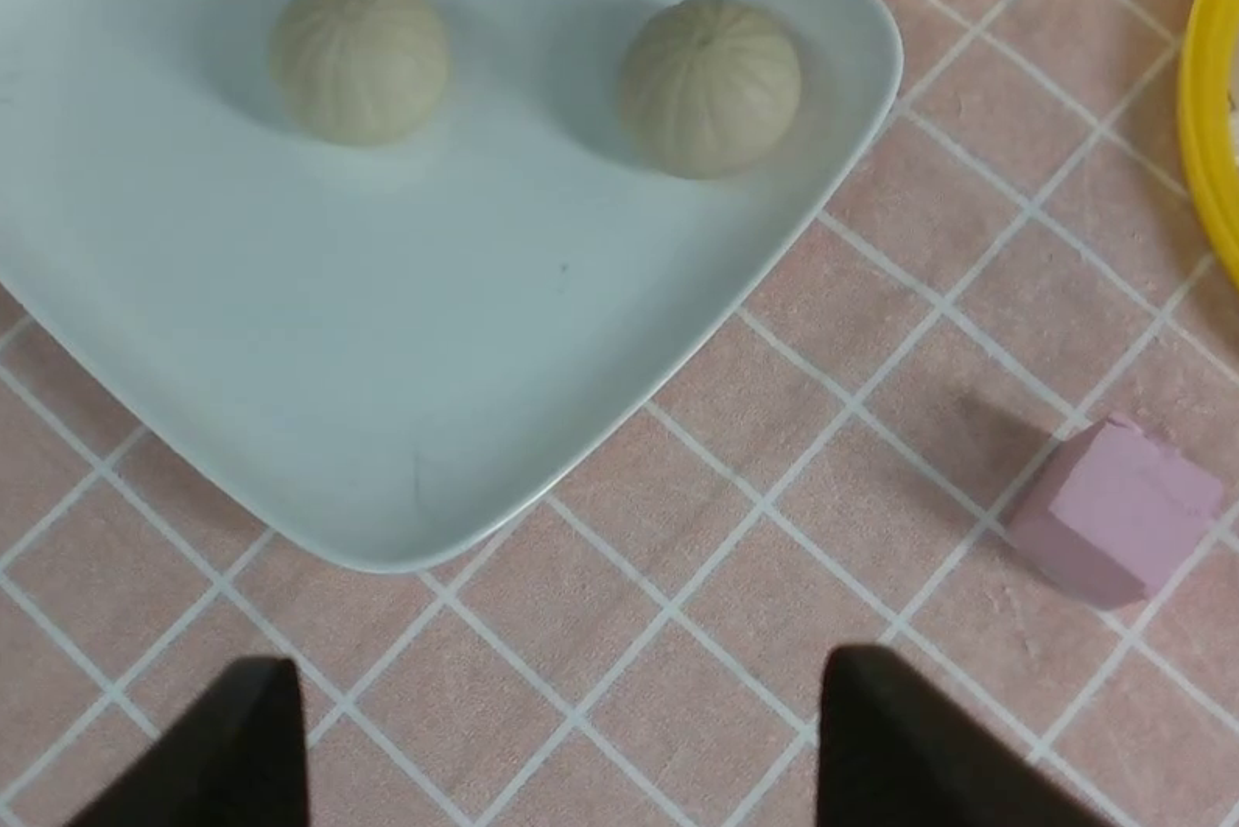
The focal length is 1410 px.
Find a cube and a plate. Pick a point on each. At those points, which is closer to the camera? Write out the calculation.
Cube: pixel (1118, 508), depth ≈ 36.1 cm
Plate: pixel (385, 321), depth ≈ 41.0 cm
Compare the depths: 36.1 < 41.0
Closer: cube
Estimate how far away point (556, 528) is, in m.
0.396
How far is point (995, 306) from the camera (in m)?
0.414
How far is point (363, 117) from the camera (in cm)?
40.6
